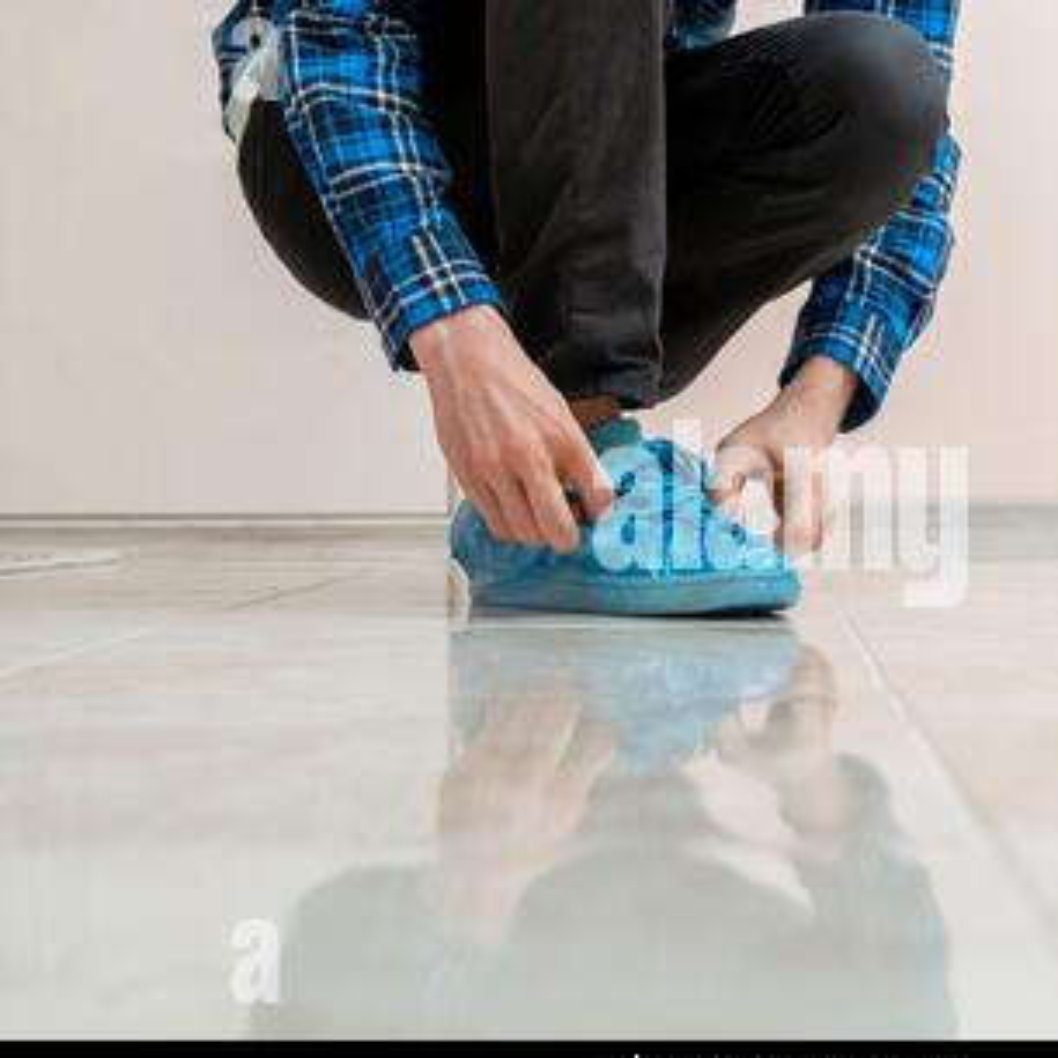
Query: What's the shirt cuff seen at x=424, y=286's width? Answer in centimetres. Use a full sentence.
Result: From the image, the width of the shirt cuff seen at x=424, y=286 is estimated at 10.0 cm.
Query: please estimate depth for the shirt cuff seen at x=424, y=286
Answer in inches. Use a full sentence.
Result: The z-distance from the camera to the shirt cuff seen at x=424, y=286 is 83.8 in.
